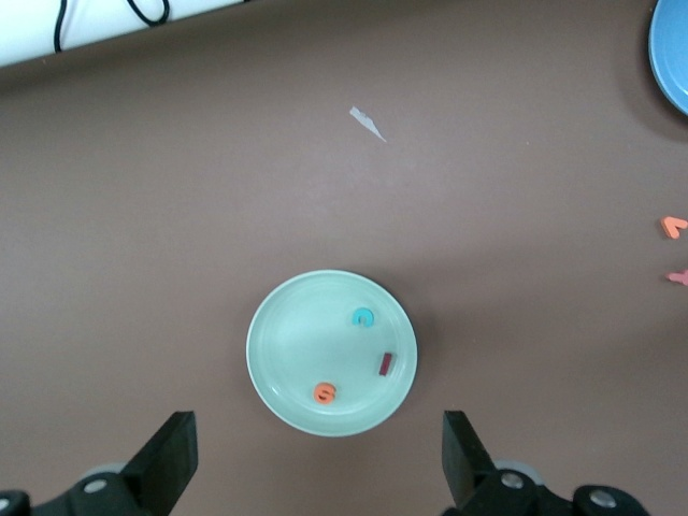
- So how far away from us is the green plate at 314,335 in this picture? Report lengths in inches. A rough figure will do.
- Approximately 20 inches
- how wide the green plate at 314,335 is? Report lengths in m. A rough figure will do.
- Approximately 0.20 metres
